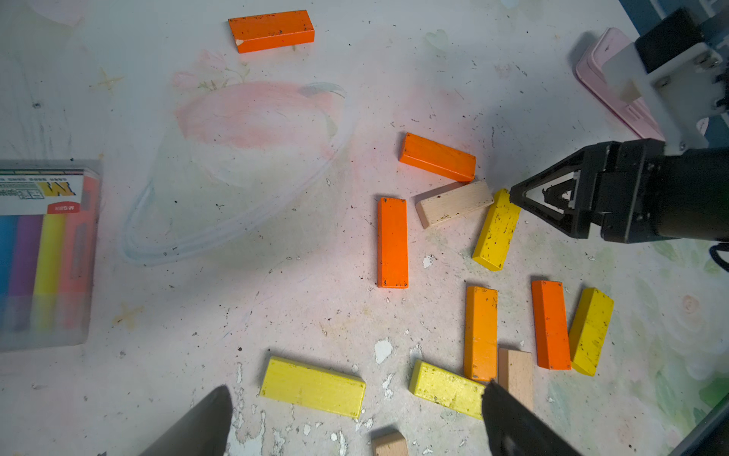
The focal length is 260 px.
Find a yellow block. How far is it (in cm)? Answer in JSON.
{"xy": [300, 383], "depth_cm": 22.3}
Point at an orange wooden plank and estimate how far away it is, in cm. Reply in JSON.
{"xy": [391, 208], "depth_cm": 26.8}
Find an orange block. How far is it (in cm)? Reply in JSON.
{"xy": [429, 155], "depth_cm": 28.6}
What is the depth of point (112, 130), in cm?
24.7
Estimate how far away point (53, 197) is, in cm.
21.2
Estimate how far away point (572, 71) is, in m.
0.38
